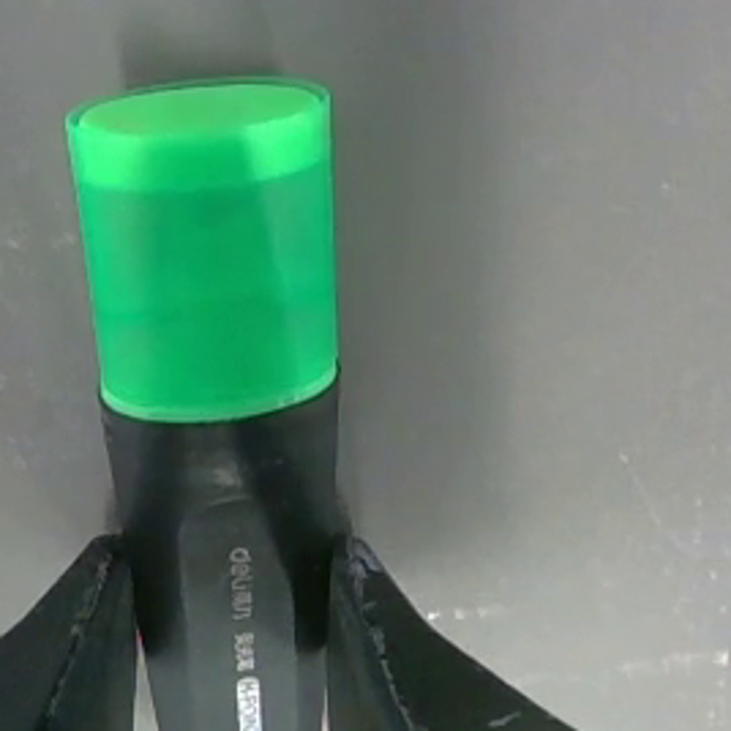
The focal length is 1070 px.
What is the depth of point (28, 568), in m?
0.153
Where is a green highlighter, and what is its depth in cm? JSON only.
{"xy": [200, 175], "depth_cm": 10.1}
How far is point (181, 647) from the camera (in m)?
0.136
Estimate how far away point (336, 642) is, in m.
0.117
